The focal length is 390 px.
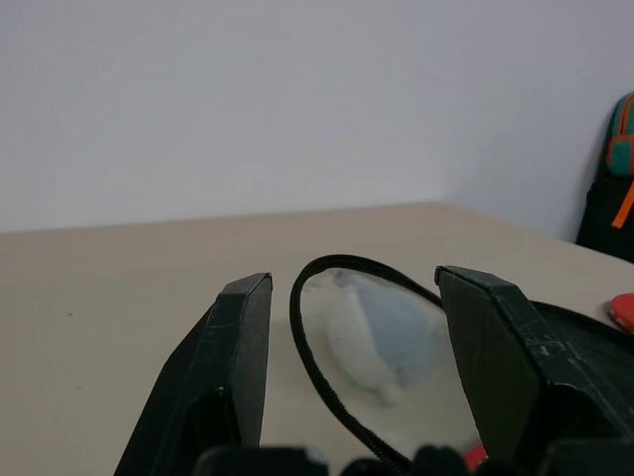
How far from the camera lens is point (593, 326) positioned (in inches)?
14.84

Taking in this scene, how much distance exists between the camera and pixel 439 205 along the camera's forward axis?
84.4cm

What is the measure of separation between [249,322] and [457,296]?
0.050 meters

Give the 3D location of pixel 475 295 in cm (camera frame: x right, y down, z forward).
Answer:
(3.3, 1.1, 8.2)

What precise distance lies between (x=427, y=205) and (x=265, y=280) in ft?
2.577

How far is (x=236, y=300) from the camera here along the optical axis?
3.03 inches

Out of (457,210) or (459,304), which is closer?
(459,304)

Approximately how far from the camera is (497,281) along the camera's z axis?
8.3 centimetres

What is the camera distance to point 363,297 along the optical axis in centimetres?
26.9

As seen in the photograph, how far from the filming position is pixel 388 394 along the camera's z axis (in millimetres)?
276

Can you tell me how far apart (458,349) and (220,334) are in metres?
0.057

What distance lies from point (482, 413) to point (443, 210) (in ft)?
2.540

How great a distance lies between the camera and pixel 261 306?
0.291 ft

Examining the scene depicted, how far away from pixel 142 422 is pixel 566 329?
0.418 meters

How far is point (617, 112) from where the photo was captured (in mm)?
1055

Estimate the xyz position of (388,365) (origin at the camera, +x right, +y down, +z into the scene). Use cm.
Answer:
(4.7, 8.3, 26.3)

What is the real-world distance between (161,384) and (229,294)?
0.073 ft

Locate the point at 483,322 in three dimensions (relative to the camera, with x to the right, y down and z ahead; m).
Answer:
(0.033, 0.016, 0.078)

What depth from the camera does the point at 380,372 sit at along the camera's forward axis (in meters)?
0.263
